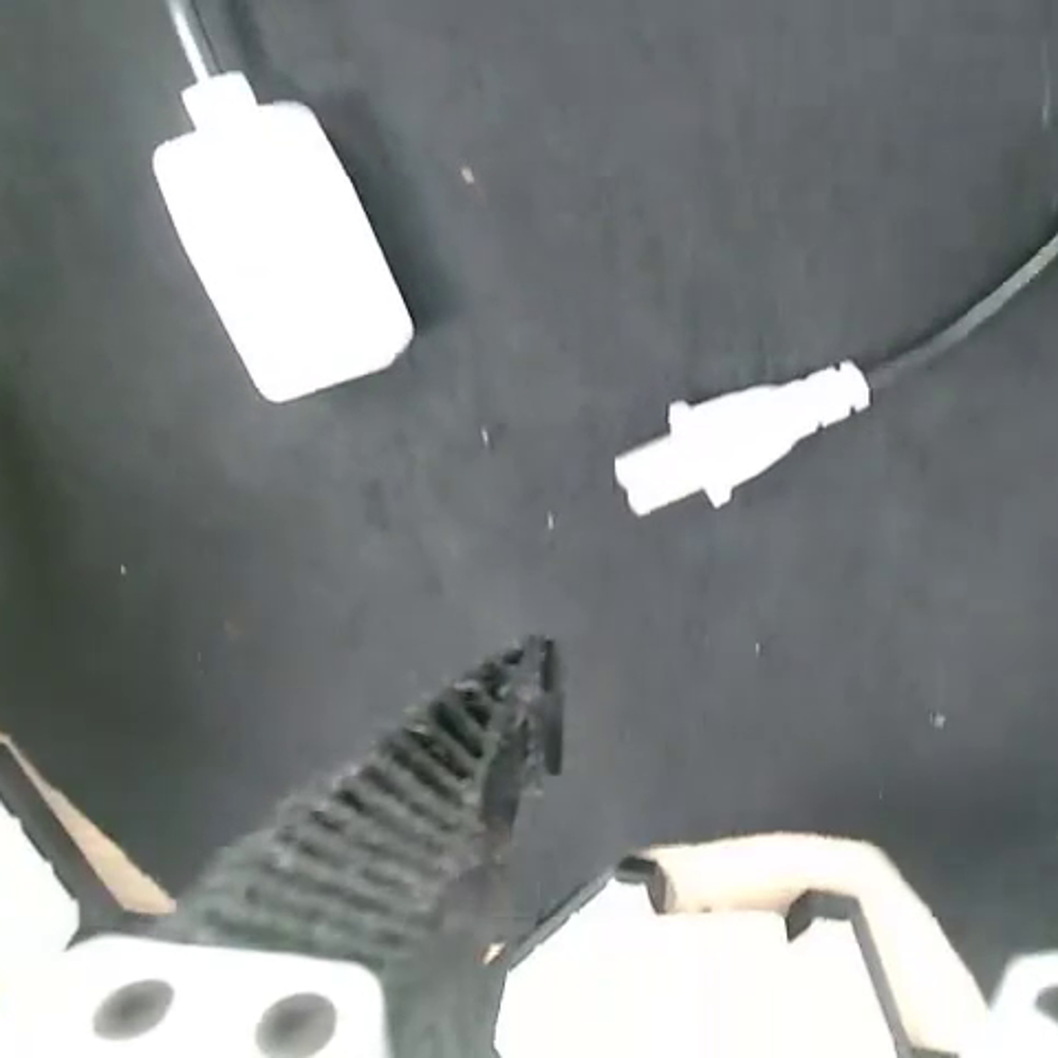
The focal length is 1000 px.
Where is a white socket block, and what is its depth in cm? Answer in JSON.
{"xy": [281, 247], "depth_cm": 18.5}
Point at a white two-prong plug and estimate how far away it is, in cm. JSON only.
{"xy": [739, 435], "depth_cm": 21.2}
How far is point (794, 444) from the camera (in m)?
0.21
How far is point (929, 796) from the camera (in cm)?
25.2
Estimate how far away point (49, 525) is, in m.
0.23
